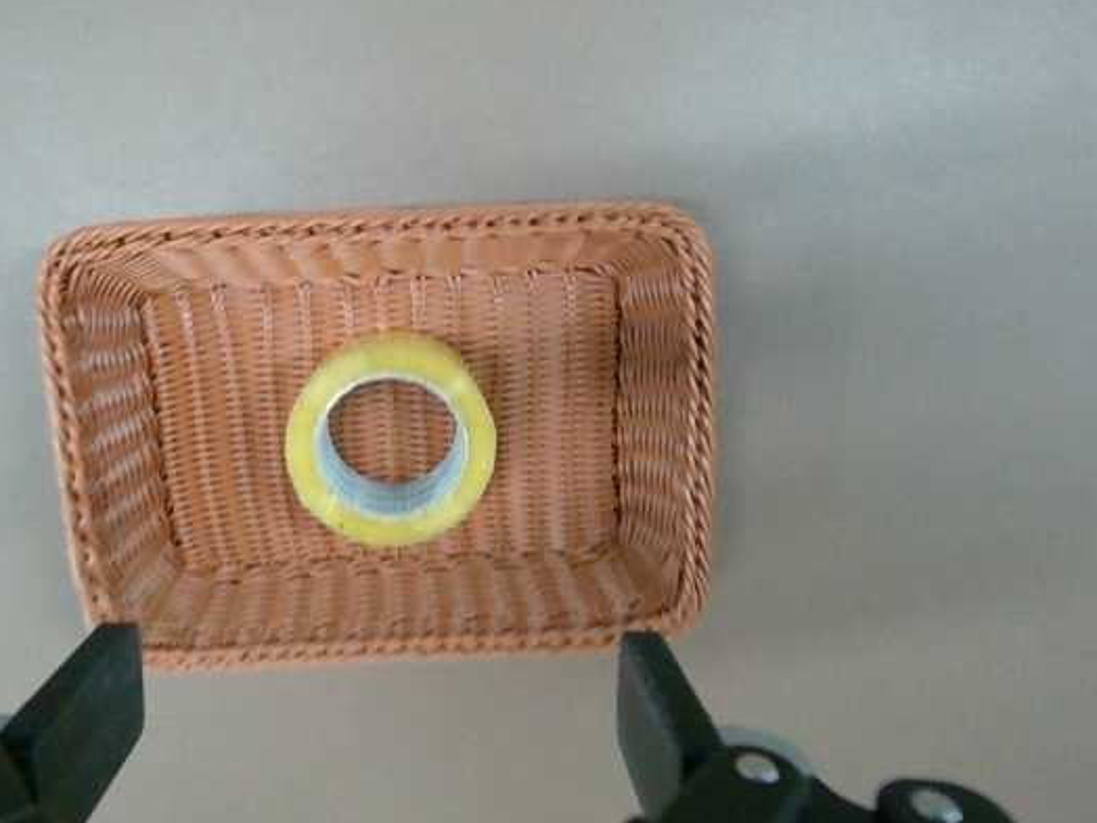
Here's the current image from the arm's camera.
Am I right that the tape @ (298, 447) is wider than 0.2 m?
no
